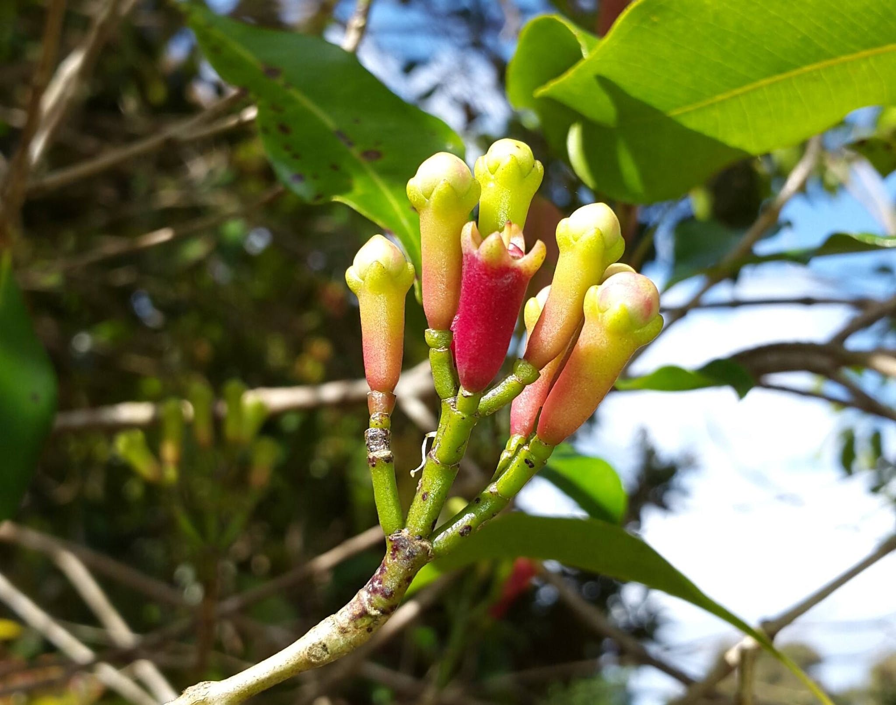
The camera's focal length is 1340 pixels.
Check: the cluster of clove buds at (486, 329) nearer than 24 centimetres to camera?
yes

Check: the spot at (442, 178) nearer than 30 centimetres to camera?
yes

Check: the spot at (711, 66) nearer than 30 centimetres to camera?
yes

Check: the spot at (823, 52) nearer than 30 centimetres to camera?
yes

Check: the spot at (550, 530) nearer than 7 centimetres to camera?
no

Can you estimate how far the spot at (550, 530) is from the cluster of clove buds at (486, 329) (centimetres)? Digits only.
4.3

